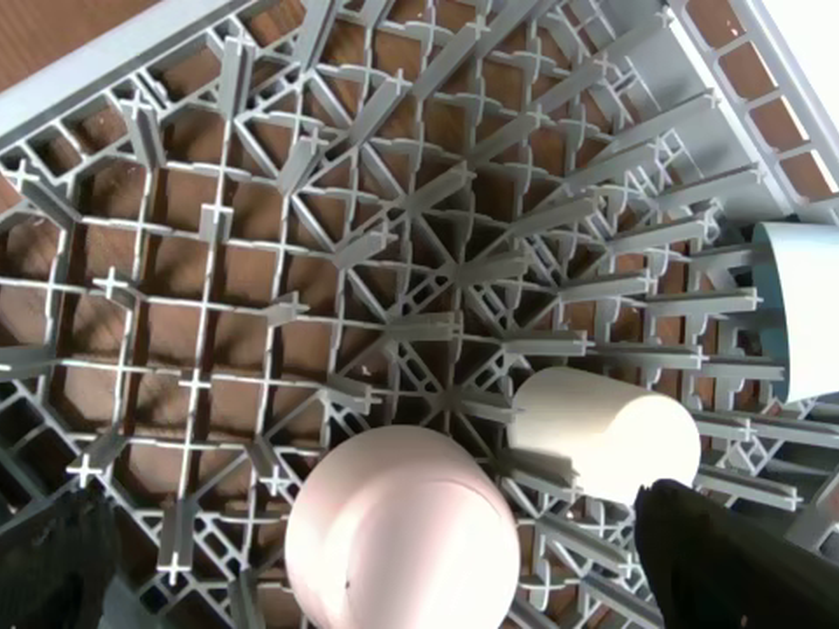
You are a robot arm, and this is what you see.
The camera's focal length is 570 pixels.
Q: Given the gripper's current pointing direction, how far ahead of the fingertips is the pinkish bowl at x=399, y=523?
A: approximately 117 millimetres
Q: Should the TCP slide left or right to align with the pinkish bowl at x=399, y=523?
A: right
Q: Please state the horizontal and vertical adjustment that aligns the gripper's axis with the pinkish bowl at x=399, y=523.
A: right 15 millimetres, down 124 millimetres
